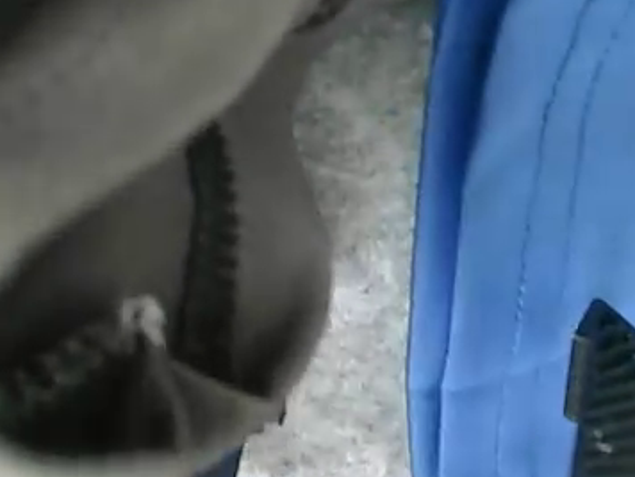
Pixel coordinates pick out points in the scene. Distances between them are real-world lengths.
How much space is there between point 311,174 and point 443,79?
0.026 metres

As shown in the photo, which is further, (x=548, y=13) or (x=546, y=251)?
(x=546, y=251)

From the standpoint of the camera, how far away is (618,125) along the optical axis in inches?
4.39

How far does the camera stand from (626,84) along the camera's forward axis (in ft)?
0.354

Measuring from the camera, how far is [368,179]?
0.122m

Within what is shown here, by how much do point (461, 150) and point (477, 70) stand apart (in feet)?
0.040

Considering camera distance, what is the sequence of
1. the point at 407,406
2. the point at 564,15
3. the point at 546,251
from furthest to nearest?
the point at 407,406 → the point at 546,251 → the point at 564,15

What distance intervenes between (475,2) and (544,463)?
8.7 cm

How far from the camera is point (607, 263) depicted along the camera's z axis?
0.406ft

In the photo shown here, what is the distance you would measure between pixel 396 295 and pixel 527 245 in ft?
0.081

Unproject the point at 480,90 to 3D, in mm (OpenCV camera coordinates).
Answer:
(22, -20, 110)

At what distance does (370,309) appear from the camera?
0.454ft

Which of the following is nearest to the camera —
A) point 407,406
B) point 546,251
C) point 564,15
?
point 564,15

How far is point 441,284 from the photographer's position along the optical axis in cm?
12.8

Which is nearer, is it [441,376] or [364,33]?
[364,33]

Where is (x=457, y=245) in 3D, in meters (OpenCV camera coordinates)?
(0.021, 0.001, 0.123)

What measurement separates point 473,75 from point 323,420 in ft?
0.245

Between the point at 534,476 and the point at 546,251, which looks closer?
the point at 546,251

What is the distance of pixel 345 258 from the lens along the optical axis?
131mm

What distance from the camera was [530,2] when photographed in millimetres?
102

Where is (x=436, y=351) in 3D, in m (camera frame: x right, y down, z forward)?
(0.020, 0.018, 0.136)

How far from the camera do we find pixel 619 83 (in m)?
0.108

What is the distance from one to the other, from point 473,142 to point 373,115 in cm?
1.5
